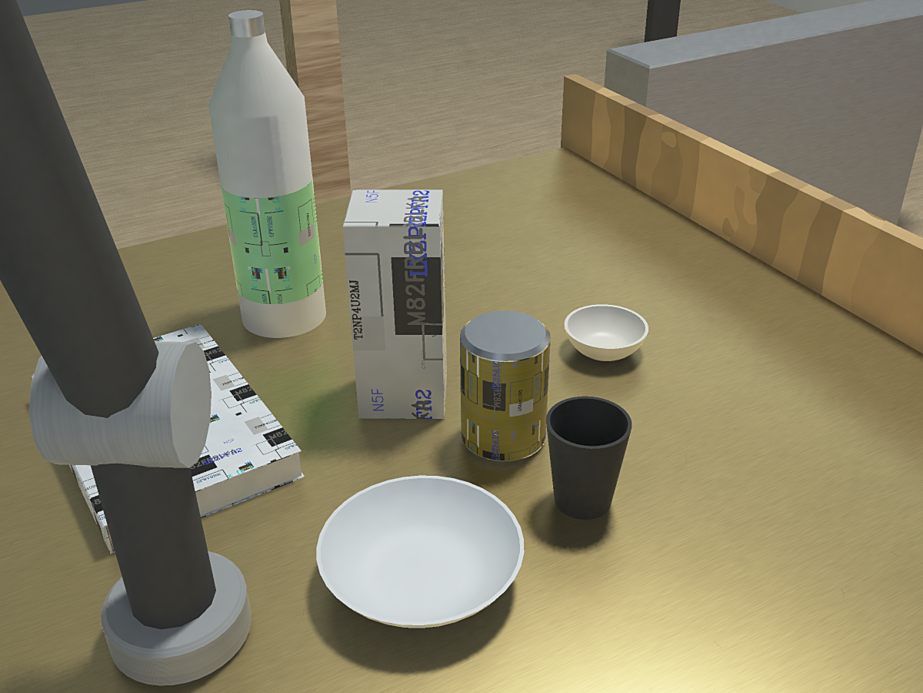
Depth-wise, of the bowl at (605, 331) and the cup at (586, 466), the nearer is the cup.
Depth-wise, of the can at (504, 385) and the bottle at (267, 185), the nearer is the can.
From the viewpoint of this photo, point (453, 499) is 75.4 cm away.
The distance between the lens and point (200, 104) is 353.8 cm.
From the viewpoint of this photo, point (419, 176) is 296.8 cm away.
